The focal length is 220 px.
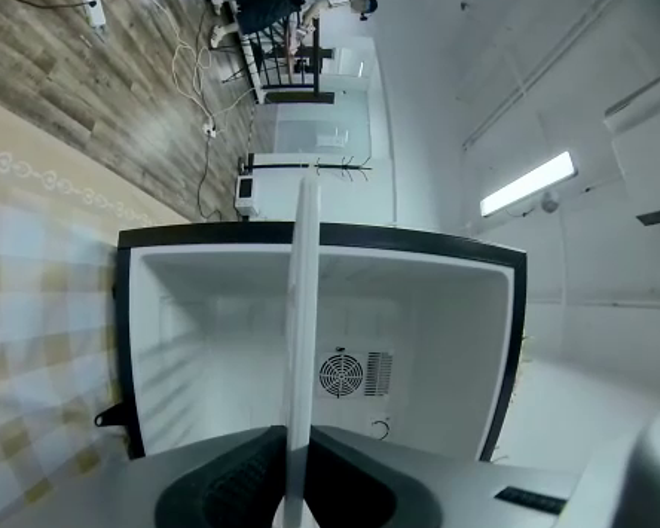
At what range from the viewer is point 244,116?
271.5cm

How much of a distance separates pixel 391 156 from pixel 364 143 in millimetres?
455

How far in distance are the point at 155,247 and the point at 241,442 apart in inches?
6.95

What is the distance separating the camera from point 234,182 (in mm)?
2486

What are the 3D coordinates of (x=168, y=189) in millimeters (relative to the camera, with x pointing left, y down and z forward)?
(1099, -579, 1342)

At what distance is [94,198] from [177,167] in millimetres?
1674

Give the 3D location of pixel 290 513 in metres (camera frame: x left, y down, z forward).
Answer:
(0.013, 0.115, 0.064)

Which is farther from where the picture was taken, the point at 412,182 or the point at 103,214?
the point at 412,182

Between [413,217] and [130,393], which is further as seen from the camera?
[413,217]

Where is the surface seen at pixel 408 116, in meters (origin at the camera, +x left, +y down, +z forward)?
(-1.360, -2.505, 3.615)

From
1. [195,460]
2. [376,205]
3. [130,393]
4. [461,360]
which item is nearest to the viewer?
[195,460]

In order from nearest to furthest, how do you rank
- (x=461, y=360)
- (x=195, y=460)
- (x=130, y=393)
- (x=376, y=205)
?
(x=195, y=460), (x=130, y=393), (x=461, y=360), (x=376, y=205)

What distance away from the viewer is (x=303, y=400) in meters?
0.081

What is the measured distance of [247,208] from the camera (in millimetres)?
2840

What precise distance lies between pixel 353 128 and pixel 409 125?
95.4 centimetres

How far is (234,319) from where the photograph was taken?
1.026 feet

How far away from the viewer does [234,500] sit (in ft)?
0.148

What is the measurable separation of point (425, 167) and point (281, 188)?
225.3 centimetres

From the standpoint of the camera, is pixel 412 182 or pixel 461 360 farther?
pixel 412 182

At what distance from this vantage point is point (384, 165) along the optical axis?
11.151ft

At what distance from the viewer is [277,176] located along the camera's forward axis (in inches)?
122.32

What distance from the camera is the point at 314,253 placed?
0.300ft

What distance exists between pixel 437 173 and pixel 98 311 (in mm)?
4166
